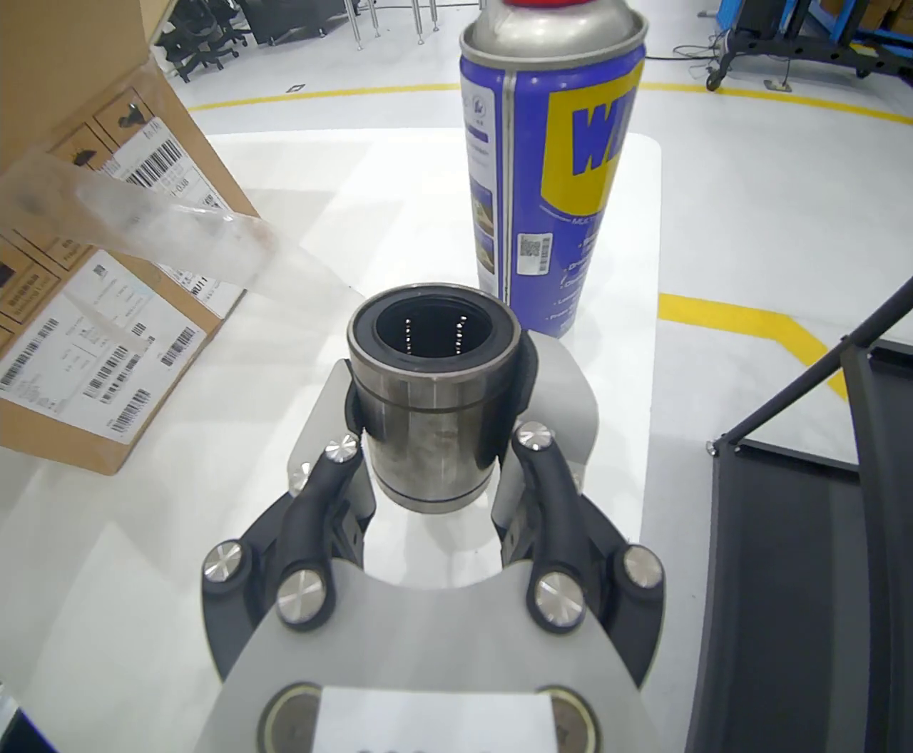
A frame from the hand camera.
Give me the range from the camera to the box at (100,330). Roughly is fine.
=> It's about 21 centimeters away.
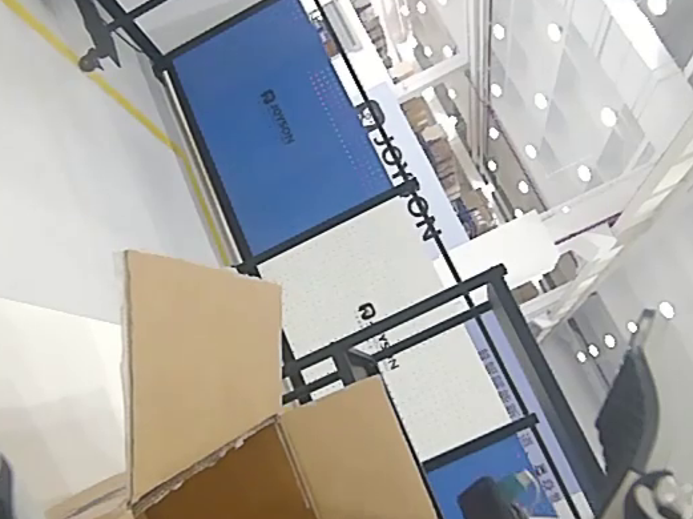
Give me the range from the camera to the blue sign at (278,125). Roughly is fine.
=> It's about 365 centimeters away.
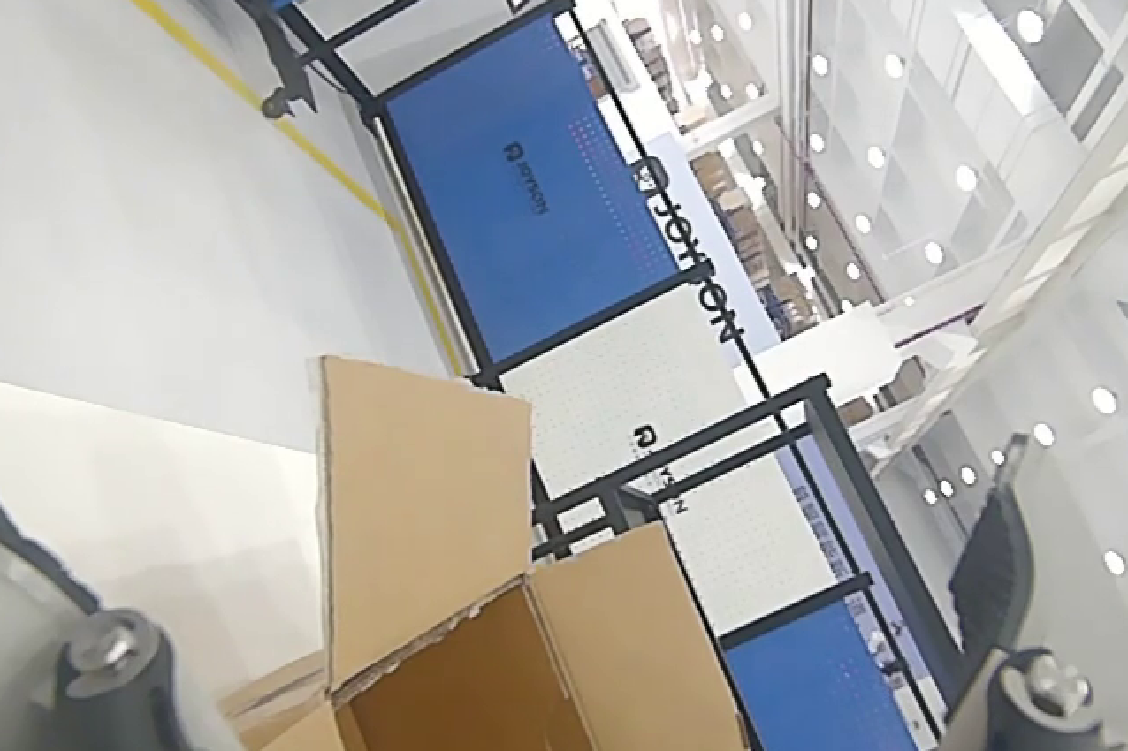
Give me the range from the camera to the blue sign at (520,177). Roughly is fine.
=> It's about 367 centimeters away.
